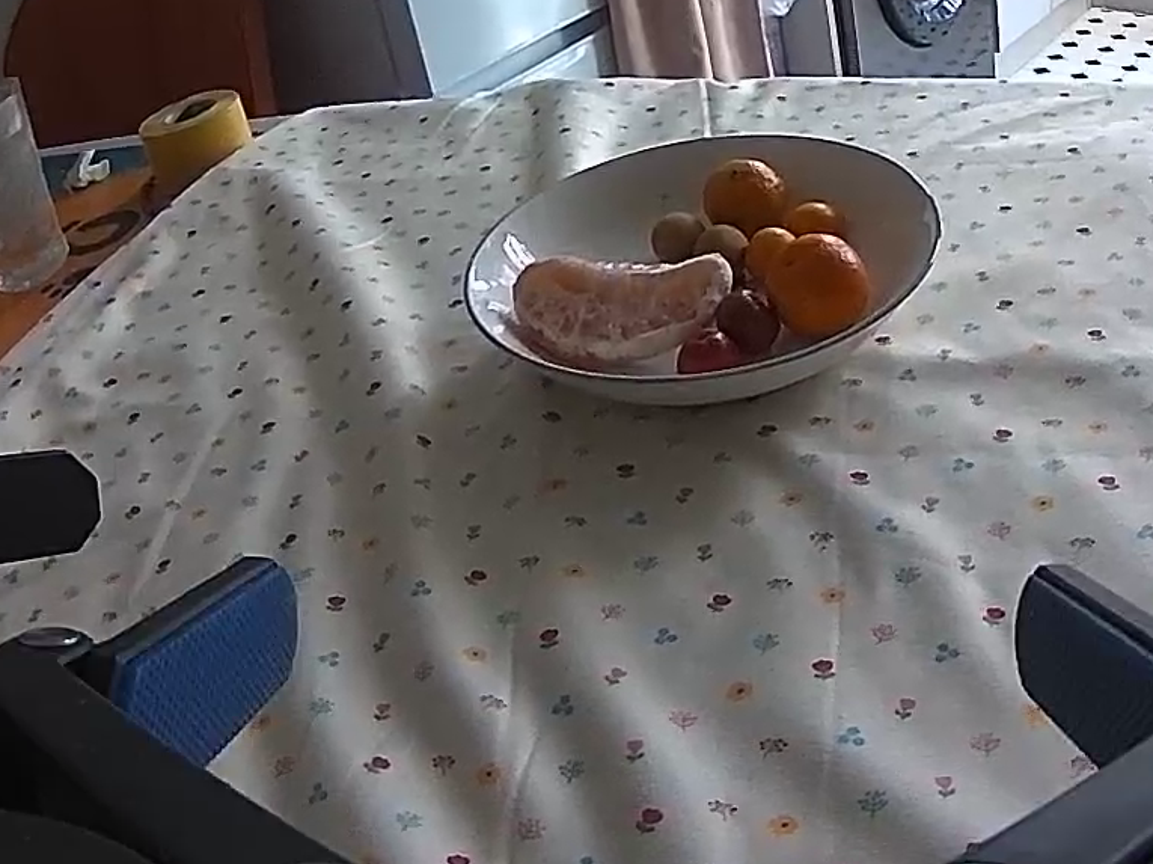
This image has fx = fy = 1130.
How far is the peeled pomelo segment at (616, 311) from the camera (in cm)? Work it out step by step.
True size ≈ 8.6 cm
Opposite edges: (514, 311), (716, 311)
Size in the image = 716 - 514 = 202 px
Distance from the camera = focal length × true size / size in the image = 1130 × 8.6 / 202 = 48.1 cm
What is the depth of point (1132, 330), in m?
0.426
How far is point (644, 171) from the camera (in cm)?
55.8
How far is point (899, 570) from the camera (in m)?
0.348
